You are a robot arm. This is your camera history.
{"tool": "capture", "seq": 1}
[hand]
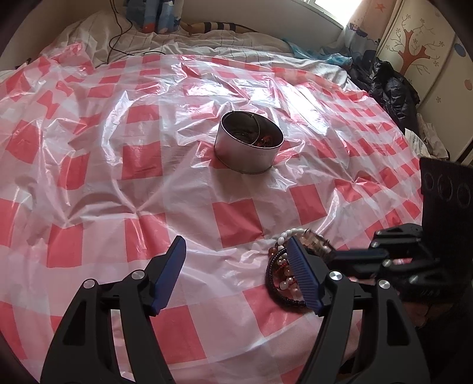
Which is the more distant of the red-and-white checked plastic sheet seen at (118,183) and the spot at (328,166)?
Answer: The spot at (328,166) is the more distant one.
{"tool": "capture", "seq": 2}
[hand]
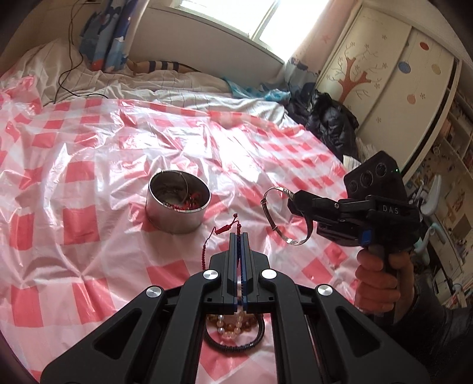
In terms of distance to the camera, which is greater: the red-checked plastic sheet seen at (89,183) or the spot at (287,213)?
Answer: The spot at (287,213) is farther.
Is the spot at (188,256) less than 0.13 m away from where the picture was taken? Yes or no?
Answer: No.
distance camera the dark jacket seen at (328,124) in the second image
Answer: The dark jacket seen at (328,124) in the second image sits about 0.934 m away.
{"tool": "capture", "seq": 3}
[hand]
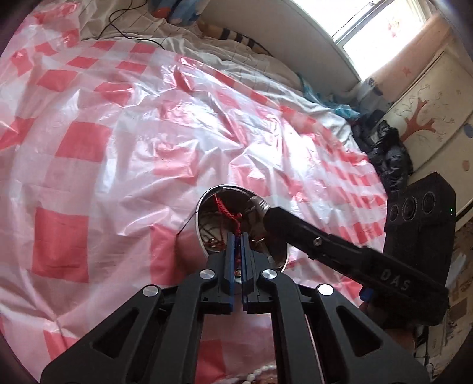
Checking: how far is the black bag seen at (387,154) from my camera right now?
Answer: It's roughly 0.733 m from the lens.
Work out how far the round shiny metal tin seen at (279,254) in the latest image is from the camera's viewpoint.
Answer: I'd say 0.172 m.
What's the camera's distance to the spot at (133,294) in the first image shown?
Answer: It's roughly 0.060 m from the lens.
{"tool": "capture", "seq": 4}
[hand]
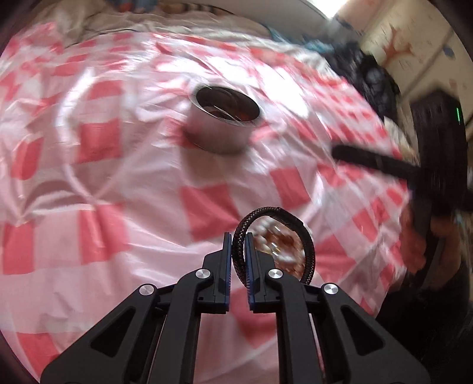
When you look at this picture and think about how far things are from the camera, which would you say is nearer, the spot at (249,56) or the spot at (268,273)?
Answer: The spot at (268,273) is the nearer one.
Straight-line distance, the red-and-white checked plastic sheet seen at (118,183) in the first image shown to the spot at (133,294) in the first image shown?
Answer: 0.180 m
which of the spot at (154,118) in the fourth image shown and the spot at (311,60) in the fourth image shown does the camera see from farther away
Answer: That would be the spot at (311,60) in the fourth image shown.
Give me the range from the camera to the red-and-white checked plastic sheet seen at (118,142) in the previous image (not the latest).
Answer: The red-and-white checked plastic sheet seen at (118,142) in the previous image (not the latest) sits about 0.164 m away.
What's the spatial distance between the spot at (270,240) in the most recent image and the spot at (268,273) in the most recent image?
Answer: Somewhere around 0.111 m.
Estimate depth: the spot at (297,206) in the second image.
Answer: 0.145 m.
